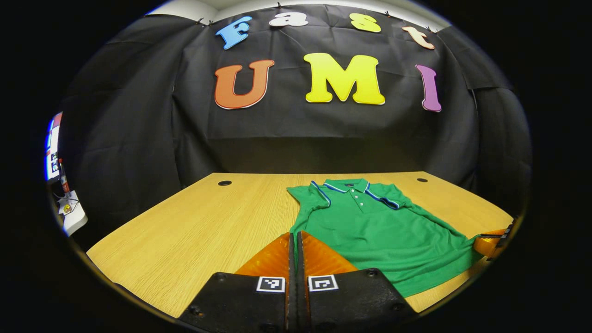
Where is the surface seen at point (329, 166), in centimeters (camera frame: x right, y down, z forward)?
(14.5, -1.2, 61.4)

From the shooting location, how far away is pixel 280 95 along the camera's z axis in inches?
22.23

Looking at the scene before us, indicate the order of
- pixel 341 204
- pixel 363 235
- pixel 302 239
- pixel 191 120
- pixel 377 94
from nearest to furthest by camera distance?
pixel 302 239 < pixel 363 235 < pixel 341 204 < pixel 377 94 < pixel 191 120

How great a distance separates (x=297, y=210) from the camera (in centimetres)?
35.6

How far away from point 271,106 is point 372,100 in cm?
43.6

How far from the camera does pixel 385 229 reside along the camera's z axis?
0.251m

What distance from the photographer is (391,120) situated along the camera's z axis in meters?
0.509

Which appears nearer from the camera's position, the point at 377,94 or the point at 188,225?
the point at 188,225

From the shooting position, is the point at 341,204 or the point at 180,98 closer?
the point at 341,204

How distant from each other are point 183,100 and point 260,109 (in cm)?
44.9

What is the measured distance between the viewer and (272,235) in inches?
10.41

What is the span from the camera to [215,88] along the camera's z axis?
552 mm

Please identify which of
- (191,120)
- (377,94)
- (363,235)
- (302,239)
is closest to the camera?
(302,239)

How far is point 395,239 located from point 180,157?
0.924 m

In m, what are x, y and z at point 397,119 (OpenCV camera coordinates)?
(0.442, -0.245, 0.500)

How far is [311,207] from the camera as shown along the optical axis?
34.6 cm

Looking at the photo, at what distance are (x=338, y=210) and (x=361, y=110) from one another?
46.1cm

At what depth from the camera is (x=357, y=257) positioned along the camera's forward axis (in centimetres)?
19.2

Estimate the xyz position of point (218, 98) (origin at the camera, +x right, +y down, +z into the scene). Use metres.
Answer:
(-0.366, -0.381, 0.564)

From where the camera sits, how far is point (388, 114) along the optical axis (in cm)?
50.2

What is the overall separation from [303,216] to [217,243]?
195mm

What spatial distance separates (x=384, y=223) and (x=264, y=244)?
26.2 centimetres

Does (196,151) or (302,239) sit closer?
(302,239)
